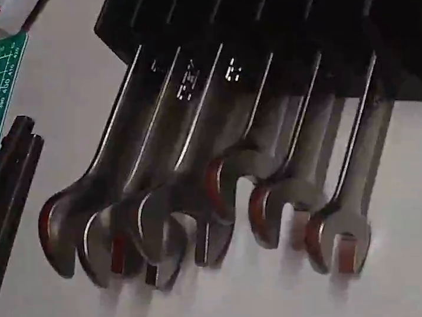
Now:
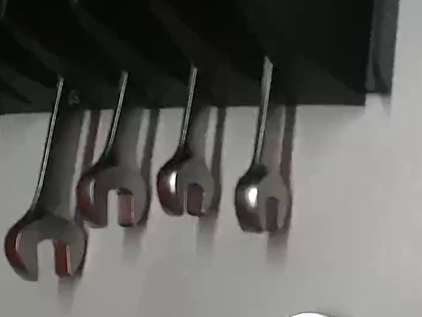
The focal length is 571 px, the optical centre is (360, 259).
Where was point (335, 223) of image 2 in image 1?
out of view
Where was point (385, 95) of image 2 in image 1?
out of view
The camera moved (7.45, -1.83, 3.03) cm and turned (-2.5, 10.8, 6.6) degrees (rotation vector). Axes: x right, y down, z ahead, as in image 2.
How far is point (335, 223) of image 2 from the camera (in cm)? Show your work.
Match in image 1: out of view, so can't triangulate
Depth by eye ≈ 13.0 cm
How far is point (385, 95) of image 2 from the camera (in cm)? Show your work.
Match in image 1: out of view, so can't triangulate
Depth by eye ≈ 13.2 cm
